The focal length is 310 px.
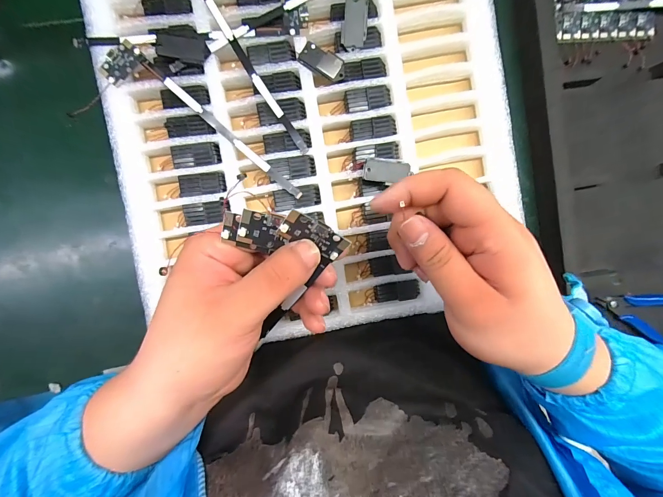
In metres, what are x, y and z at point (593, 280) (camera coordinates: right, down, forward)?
(0.297, 0.037, 0.357)

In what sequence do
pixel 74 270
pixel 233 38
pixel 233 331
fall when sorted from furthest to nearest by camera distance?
pixel 74 270 > pixel 233 38 > pixel 233 331

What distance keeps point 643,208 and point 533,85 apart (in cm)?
19.2

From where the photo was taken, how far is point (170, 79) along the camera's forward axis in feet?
0.859

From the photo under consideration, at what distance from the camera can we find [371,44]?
0.890ft

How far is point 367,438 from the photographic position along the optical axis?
207 mm

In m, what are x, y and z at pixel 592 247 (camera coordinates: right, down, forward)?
(0.297, -0.001, 0.357)

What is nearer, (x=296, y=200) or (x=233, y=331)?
(x=233, y=331)

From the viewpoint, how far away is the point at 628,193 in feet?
1.184

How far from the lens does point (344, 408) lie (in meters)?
0.219

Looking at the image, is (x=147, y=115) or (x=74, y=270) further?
(x=74, y=270)

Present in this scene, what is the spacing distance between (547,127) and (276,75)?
0.967ft

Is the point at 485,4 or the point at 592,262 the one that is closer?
the point at 485,4

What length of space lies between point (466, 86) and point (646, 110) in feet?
0.803

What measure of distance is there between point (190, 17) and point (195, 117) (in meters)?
0.083

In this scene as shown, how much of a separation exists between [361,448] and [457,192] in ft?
0.553

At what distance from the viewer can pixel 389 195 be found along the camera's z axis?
177 millimetres

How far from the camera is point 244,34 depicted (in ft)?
0.865

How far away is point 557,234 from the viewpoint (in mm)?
354

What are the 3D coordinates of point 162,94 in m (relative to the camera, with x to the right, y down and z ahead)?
(-0.145, -0.132, 0.270)

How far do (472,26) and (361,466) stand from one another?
35.6 cm

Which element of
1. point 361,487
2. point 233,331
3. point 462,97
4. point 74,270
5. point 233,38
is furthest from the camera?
point 74,270

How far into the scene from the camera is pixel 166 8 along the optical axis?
0.867ft
